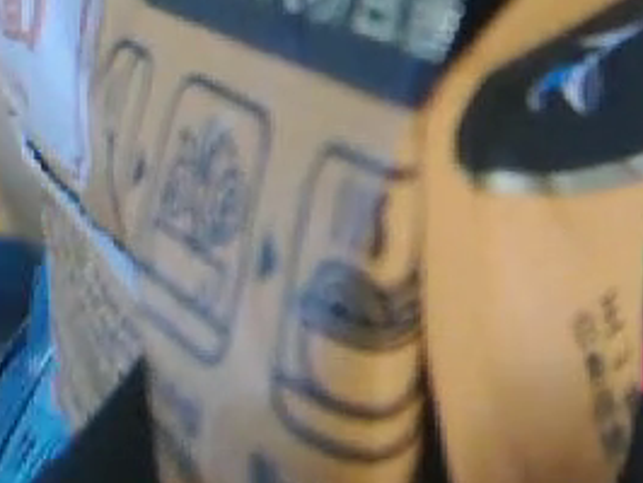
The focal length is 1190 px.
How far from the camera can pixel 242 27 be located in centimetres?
7.3

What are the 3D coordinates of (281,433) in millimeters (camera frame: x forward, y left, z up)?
(71, 2, -11)

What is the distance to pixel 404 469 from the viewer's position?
0.232ft

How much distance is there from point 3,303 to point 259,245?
0.430 m

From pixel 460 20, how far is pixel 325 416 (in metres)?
0.024

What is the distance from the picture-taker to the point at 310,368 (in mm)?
69

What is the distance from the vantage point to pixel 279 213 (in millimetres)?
70

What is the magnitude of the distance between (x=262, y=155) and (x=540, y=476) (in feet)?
0.088

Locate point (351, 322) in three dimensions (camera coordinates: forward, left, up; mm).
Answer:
(66, -2, -4)

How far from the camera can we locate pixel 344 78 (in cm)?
6.6

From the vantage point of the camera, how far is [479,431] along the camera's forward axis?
2.85 inches

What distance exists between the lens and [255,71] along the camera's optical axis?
0.236 ft

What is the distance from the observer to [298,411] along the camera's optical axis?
0.070 meters

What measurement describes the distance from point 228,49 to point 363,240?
0.017 m

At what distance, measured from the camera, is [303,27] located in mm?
69

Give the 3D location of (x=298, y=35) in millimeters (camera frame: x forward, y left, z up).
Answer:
(69, 1, 12)
